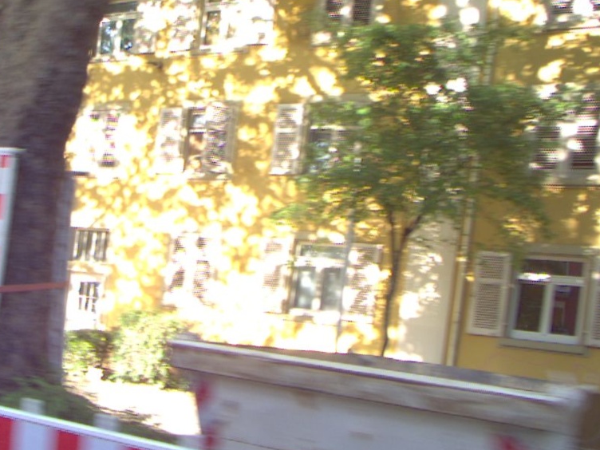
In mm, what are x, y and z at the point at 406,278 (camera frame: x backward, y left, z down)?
(-16786, -2097, 1070)

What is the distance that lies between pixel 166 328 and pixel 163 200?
13.9ft

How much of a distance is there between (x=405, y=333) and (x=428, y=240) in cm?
186

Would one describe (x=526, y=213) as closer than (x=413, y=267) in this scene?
Yes

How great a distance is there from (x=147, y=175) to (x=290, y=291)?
464 centimetres

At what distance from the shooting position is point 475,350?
16170 mm

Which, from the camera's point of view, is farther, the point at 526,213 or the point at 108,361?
the point at 108,361

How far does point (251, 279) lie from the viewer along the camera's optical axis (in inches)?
707

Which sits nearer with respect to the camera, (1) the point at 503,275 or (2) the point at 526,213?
(2) the point at 526,213

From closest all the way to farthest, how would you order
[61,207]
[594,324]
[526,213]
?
[61,207] → [526,213] → [594,324]

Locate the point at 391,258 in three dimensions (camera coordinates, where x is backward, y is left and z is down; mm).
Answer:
(-14646, -1564, 595)

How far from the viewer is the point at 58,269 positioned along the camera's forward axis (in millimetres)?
6918

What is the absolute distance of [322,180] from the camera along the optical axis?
14179 millimetres

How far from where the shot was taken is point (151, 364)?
50.5ft

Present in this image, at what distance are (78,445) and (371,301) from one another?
11657mm

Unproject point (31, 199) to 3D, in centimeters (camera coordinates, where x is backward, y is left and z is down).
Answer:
(-620, 217, -22)

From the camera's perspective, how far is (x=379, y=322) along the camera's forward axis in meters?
16.9

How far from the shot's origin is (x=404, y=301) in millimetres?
16725

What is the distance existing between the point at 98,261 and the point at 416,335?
30.0 ft

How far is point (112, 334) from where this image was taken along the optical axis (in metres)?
16.9

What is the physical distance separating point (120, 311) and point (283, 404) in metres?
15.7

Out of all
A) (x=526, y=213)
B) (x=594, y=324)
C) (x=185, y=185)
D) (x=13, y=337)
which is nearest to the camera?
(x=13, y=337)

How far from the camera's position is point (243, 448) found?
13.4 feet
